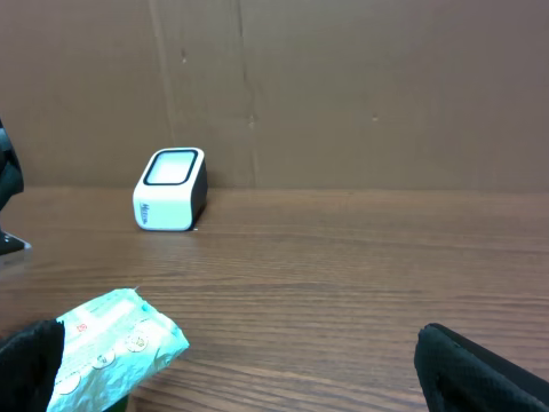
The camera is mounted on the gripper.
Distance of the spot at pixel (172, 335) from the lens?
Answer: 22.0 centimeters.
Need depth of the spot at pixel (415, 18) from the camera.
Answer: 50.3 centimeters.
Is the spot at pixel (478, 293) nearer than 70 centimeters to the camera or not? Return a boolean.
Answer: True
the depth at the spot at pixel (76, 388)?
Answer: 18.1 centimeters.
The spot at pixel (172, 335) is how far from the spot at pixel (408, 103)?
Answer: 47.3 centimeters.
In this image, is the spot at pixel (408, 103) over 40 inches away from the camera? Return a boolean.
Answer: False
